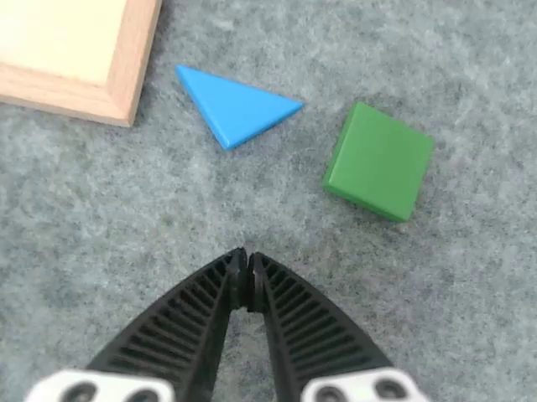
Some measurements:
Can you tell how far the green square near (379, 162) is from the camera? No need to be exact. 14 centimeters
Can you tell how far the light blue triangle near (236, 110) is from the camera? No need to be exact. 14 centimeters
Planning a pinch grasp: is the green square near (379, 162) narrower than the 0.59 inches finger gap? no
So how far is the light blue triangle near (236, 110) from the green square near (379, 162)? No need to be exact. 6 centimeters
